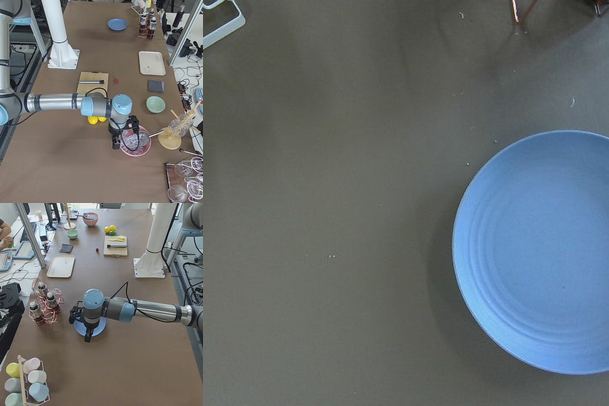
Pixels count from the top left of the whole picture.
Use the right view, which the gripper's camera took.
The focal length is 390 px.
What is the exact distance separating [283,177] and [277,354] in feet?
0.56

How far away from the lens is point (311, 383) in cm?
37.1

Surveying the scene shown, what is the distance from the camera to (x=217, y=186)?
38.2cm

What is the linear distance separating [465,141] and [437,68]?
0.08 meters

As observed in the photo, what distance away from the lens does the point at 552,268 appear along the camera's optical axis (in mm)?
399

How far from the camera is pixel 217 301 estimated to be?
0.37 m

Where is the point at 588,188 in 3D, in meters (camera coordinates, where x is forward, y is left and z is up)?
(0.410, -0.185, 0.014)

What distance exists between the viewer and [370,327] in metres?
0.38

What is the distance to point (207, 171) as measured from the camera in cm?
38.3

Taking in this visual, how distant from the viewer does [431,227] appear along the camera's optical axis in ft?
1.30

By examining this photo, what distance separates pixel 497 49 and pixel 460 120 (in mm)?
87

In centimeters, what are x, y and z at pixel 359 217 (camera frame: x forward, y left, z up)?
(39.1, 4.7, -1.5)

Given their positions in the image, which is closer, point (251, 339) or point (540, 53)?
point (251, 339)

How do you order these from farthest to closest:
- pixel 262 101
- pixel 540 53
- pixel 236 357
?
pixel 540 53 → pixel 262 101 → pixel 236 357

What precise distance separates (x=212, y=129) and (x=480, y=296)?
1.026 feet

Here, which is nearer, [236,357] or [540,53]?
[236,357]

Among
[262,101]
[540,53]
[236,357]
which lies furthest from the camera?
[540,53]

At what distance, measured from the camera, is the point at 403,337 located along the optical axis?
1.255ft

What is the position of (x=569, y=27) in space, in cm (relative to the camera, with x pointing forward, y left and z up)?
(42.7, -17.3, 18.6)

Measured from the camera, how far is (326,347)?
0.38 m

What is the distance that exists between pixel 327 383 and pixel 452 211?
0.675 feet

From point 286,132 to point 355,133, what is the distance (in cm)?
7.0
